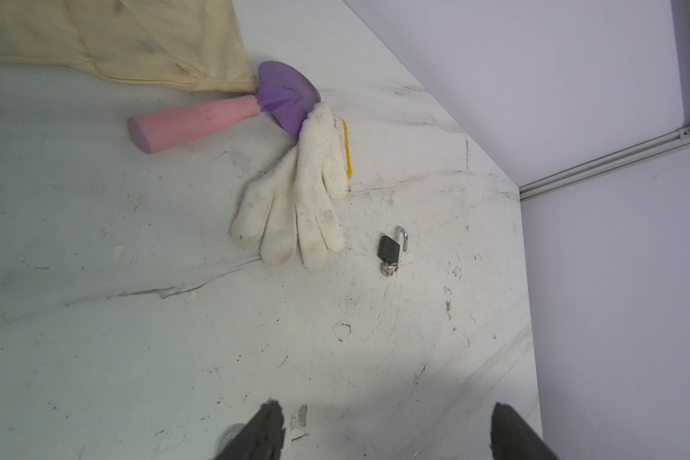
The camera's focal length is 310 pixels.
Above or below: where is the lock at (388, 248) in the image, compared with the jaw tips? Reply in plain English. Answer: The lock at (388, 248) appears above the jaw tips in the image.
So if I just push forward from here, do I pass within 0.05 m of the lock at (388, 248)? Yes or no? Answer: no
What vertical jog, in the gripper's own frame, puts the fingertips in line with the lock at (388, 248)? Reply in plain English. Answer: It's 0.096 m down.
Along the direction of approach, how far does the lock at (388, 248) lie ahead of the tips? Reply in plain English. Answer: 0.302 m more.
